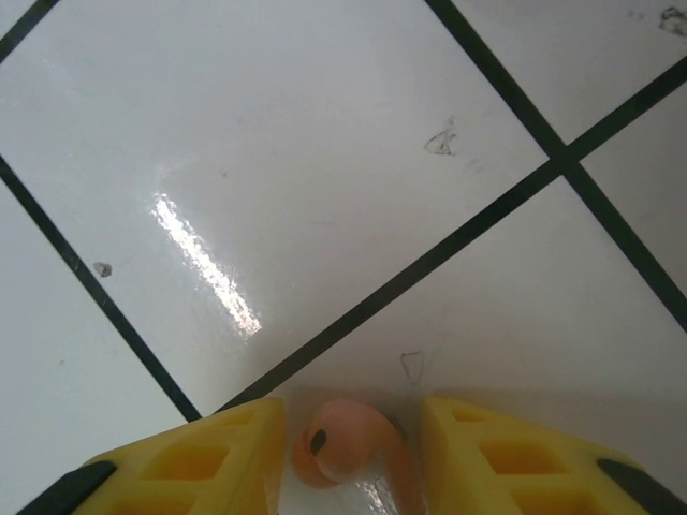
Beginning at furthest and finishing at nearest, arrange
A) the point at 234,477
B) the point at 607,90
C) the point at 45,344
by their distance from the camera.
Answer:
the point at 45,344 → the point at 607,90 → the point at 234,477

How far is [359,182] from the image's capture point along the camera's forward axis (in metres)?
0.090

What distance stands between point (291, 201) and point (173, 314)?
3.9 centimetres

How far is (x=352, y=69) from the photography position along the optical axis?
0.289ft

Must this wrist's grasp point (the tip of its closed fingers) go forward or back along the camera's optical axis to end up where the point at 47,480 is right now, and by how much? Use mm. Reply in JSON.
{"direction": "forward", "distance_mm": 17}

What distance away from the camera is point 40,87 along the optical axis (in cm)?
9.9

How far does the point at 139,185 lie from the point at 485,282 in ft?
0.265

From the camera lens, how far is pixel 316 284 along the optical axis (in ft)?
0.309

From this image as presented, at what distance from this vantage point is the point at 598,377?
87 millimetres

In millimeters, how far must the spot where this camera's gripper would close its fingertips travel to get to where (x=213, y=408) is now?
34

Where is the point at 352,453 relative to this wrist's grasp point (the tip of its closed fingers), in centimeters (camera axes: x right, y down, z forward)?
(0.0, 0.5, -0.7)

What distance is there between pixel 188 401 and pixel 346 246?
54 millimetres

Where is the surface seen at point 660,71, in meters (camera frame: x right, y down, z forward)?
(0.061, -0.036, 0.080)

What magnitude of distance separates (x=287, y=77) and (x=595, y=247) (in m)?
0.073

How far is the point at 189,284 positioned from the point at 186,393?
0.087ft

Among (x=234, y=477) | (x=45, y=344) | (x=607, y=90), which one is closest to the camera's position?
(x=234, y=477)

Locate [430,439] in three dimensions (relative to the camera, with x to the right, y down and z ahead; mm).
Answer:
(17, 34, 81)

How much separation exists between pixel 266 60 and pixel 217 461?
0.261ft

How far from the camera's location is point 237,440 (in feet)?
0.233

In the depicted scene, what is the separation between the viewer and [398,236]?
0.090 meters

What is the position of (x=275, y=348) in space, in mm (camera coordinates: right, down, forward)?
(-16, 20, 97)

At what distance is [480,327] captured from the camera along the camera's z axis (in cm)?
9.0

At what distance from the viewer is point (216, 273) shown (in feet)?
0.319

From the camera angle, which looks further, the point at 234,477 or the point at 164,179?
the point at 164,179

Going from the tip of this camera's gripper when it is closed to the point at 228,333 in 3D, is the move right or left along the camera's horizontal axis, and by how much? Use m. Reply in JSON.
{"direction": "left", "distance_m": 0.029}

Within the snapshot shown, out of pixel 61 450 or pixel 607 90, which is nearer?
pixel 607 90
